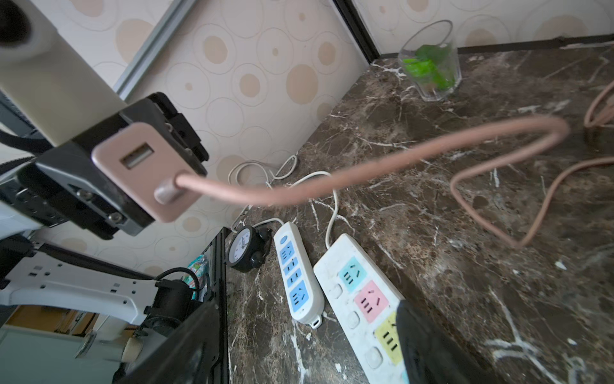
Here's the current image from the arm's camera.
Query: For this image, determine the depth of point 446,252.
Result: roughly 257 mm
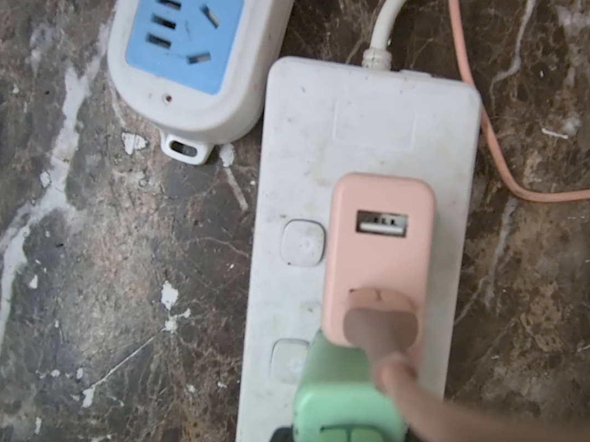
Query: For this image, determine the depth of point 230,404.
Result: roughly 172 mm
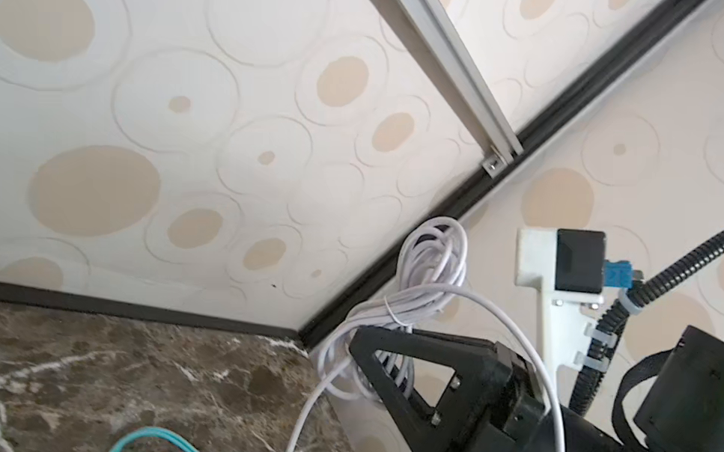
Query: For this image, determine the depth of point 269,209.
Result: roughly 617 mm
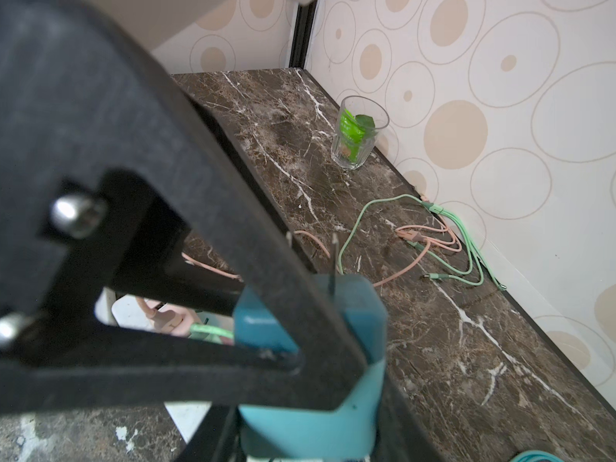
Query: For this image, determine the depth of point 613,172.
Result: roughly 306 mm
